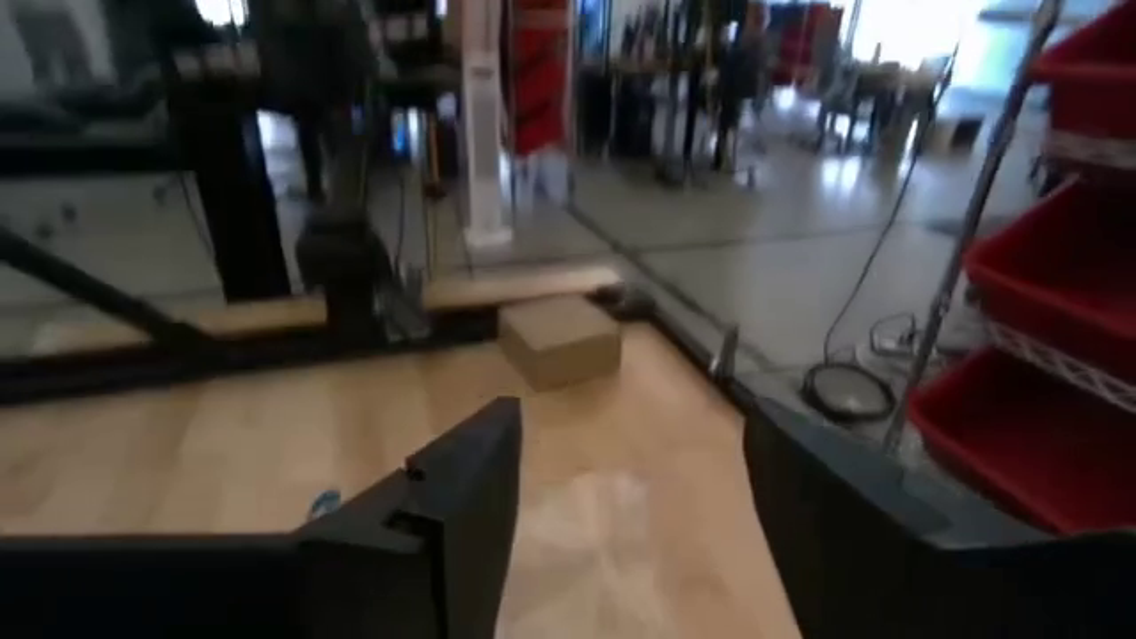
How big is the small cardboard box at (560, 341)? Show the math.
Physical size ~ 13.1 cm
Endpoints: (504, 351), (618, 332)
Size in the image = sqrt((618 - 504)**2 + (351 - 332)**2) = 116 px
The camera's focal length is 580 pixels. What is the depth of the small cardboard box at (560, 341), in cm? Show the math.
Depth = focal length * physical size / size in the image = 580 * 13.1 / 116 = 65.5 cm
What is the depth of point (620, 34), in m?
4.617
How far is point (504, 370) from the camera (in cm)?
65.1
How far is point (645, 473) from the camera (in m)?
0.506
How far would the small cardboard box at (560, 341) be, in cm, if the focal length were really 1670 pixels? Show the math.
Depth = focal length * physical size / size in the image = 1670 * 13.1 / 116 = 188.6 cm
